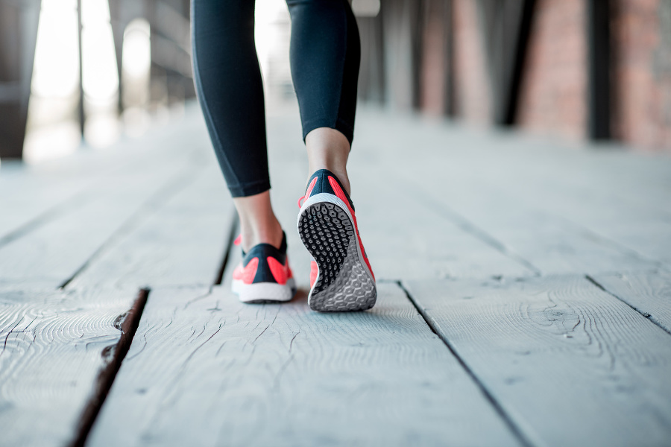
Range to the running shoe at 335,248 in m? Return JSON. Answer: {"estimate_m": 1.4}
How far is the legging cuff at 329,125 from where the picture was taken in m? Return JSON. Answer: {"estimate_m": 1.5}
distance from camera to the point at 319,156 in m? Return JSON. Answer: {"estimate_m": 1.4}
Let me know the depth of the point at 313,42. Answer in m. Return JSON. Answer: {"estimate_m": 1.5}
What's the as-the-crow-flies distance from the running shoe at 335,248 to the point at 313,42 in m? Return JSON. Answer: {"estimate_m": 0.3}
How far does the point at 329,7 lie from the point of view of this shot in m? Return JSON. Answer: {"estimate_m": 1.5}
